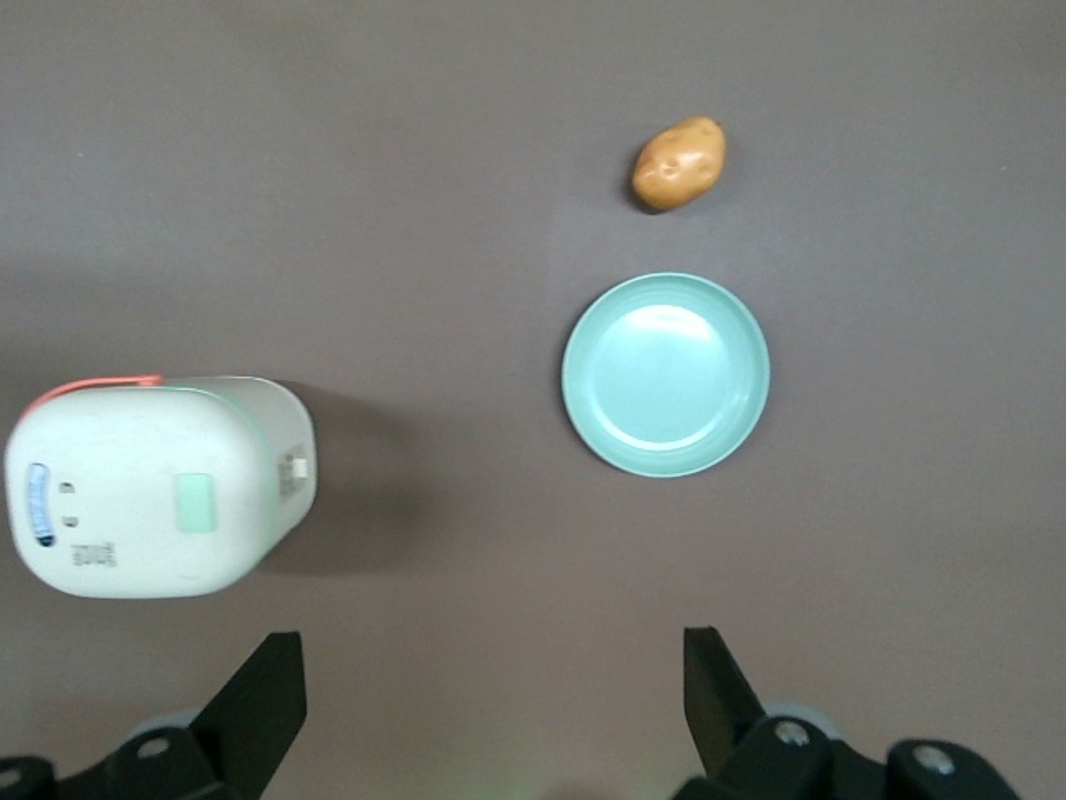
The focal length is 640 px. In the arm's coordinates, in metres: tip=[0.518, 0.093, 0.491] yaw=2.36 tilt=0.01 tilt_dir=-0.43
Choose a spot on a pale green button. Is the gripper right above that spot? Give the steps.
Pale green button: at (194, 487)
Going straight down, the gripper lands at: (538, 389)
Error right in the image ≈ -0.251 m
Error up in the image ≈ -0.045 m
Image right, in the arm's axes = (cos(yaw), sin(yaw)) = (cos(2.36), sin(2.36)) = (-0.710, 0.704)
Image up, in the arm's axes = (-sin(yaw), cos(yaw)) = (-0.704, -0.710)
Move = error right · image right + error up · image up = -0.251 · (-0.710, 0.704) + (-0.045) · (-0.704, -0.710) = (0.210, -0.145) m
Target = tip + move = (0.518, 0.093) + (0.210, -0.145) = (0.728, -0.052) m
Length of the move = √(0.210² + (-0.145)²) = 0.255 m
Lined up (within 0.02 m)? 0.255 ≥ 0.02, so no
